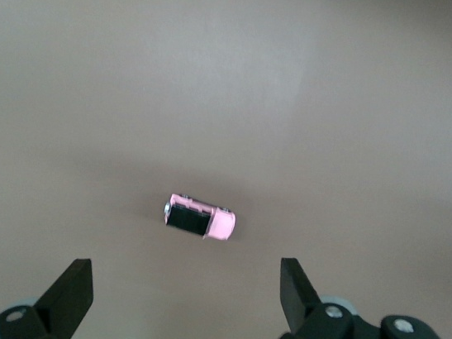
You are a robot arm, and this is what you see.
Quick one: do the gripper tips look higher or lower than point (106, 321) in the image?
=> higher
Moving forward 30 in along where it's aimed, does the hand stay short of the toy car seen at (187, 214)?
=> no
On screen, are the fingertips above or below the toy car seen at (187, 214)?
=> below
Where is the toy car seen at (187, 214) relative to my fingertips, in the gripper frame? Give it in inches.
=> left: 1.0 in; down: 3.7 in; forward: 15.2 in
